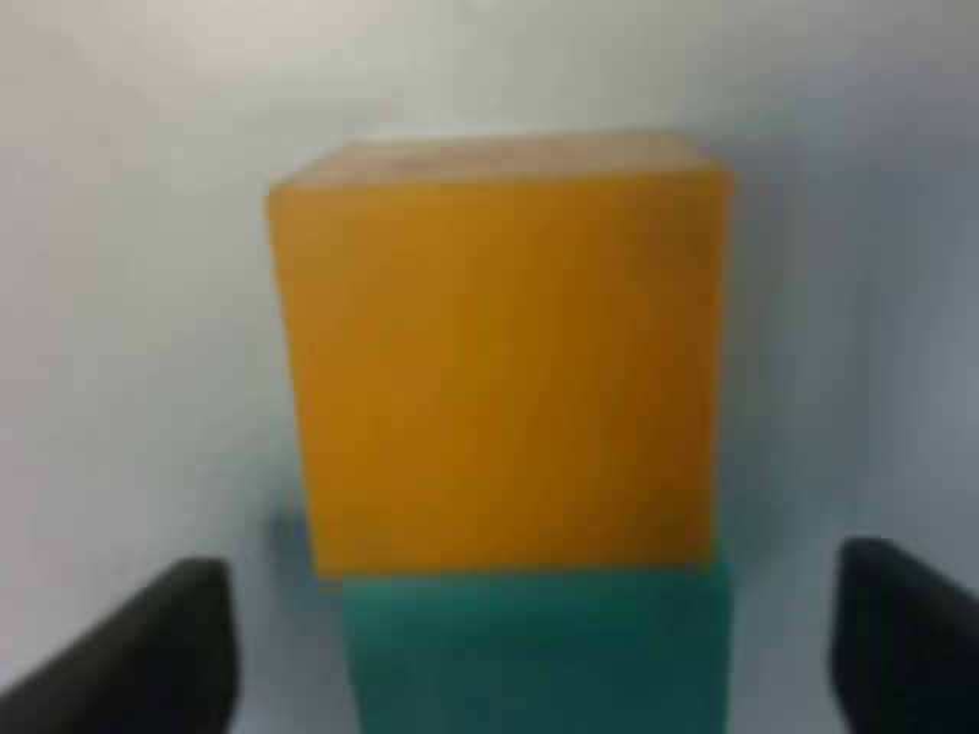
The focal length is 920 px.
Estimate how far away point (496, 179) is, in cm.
8.8
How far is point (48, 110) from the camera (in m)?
0.12
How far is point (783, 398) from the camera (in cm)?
13.9
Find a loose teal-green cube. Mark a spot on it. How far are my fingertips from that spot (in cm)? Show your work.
Where the fingertips would meet: at (522, 609), depth ≈ 12.0 cm
Loose teal-green cube: at (536, 650), depth ≈ 10.0 cm
Forward = object depth − fingertip depth = 10.0 − 12.0 = -2.0 cm
Right of the fingertips ≈ 0.1 cm
Down from the fingertips ≈ -0.1 cm
Straight-line distance = √(forward² + right² + down²) = √((-2.0)² + 0.1² + (-0.1)²) = 2.0 cm
